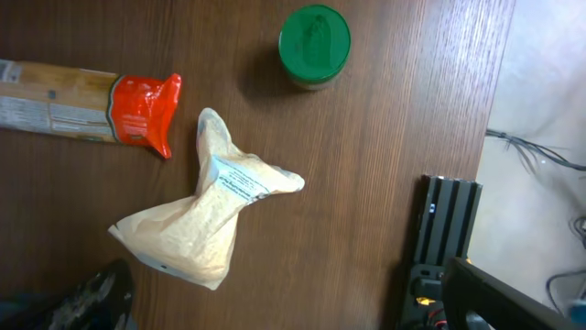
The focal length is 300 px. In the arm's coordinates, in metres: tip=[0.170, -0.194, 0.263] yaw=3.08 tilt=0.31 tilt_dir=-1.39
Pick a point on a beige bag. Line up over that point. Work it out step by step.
Beige bag: at (206, 220)
Where the gripper would land: (308, 164)
Offset right in the image ≈ -0.104 m
Offset up in the image ≈ -0.051 m
Image right, in the arm's axes = (cos(yaw), sin(yaw)) = (cos(3.08), sin(3.08)) = (-0.998, 0.062)
Image up, in the arm's axes = (-sin(yaw), cos(yaw)) = (-0.062, -0.998)
Move = offset right × image right + offset up × image up = -0.104 × (-0.998, 0.062) + (-0.051) × (-0.062, -0.998) = (0.107, 0.044) m
Target = tip + move = (0.170, -0.194) + (0.107, 0.044) = (0.277, -0.150) m
Distance to move = √(0.107² + 0.044²) = 0.116 m
Lined up before the move (within 0.02 m)? 0.116 ≥ 0.02, so no
